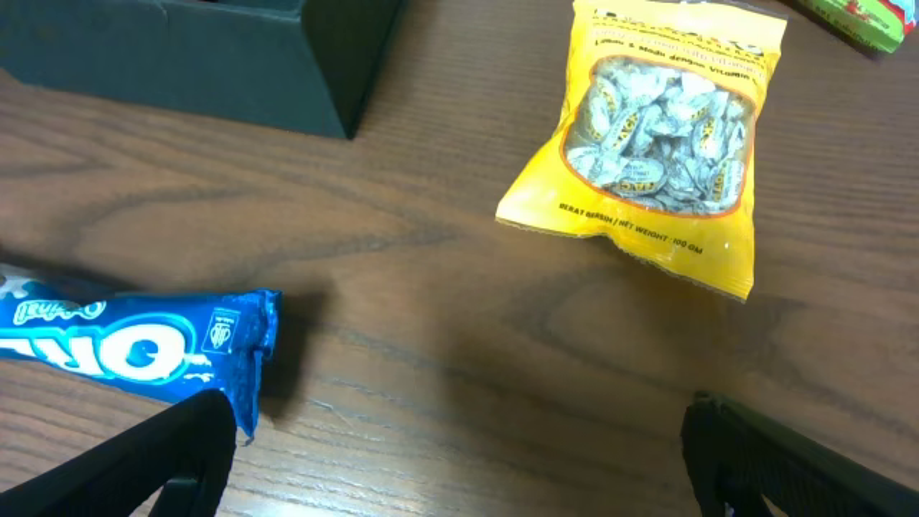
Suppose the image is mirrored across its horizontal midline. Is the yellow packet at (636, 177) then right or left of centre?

right

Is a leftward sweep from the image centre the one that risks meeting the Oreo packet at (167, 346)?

yes

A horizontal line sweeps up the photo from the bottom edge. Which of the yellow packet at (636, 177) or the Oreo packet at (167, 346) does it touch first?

the Oreo packet

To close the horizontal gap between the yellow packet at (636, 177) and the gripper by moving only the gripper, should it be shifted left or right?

right

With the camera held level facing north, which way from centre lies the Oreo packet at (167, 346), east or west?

west

